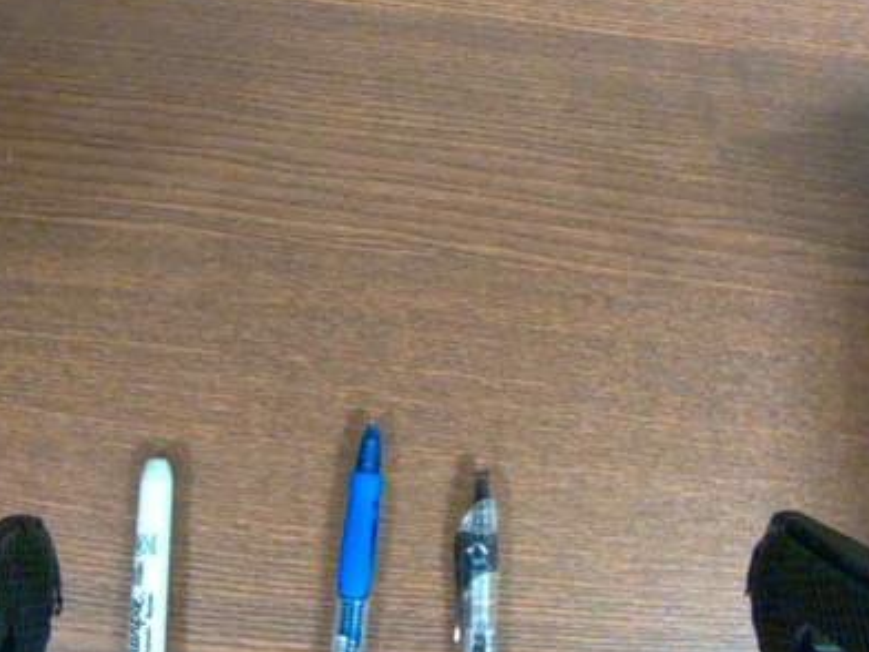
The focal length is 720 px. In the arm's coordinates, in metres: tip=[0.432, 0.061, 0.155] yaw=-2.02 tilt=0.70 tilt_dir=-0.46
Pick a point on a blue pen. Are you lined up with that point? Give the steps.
Blue pen: at (360, 562)
Going straight down, the gripper lands at: (404, 509)
Offset right in the image ≈ -0.014 m
Offset up in the image ≈ -0.017 m
Image right, in the arm's axes = (cos(yaw), sin(yaw)) = (cos(-2.02), sin(-2.02)) = (-0.434, -0.901)
Image up, in the arm's axes = (-sin(yaw), cos(yaw)) = (0.901, -0.434)
Move = offset right × image right + offset up × image up = -0.014 × (-0.434, -0.901) + (-0.017) × (0.901, -0.434) = (-0.009, 0.020) m
New position = tip + move = (0.432, 0.061) + (-0.009, 0.020) = (0.423, 0.081) m
Length of the move = √((-0.009)² + 0.020²) = 0.022 m
Lined up (within 0.02 m)? 0.022 ≥ 0.02, so no
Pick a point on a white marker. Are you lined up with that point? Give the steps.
White marker: at (151, 586)
Going straight down, the gripper lands at: (404, 509)
Offset right in the image ≈ -0.083 m
Offset up in the image ≈ -0.026 m
Image right, in the arm's axes = (cos(yaw), sin(yaw)) = (cos(-2.02), sin(-2.02)) = (-0.434, -0.901)
Image up, in the arm's axes = (-sin(yaw), cos(yaw)) = (0.901, -0.434)
Move = offset right × image right + offset up × image up = -0.083 × (-0.434, -0.901) + (-0.026) × (0.901, -0.434) = (0.013, 0.086) m
New position = tip + move = (0.432, 0.061) + (0.013, 0.086) = (0.445, 0.147) m
Length of the move = √(0.013² + 0.086²) = 0.087 m
Lined up (within 0.02 m)? 0.087 ≥ 0.02, so no
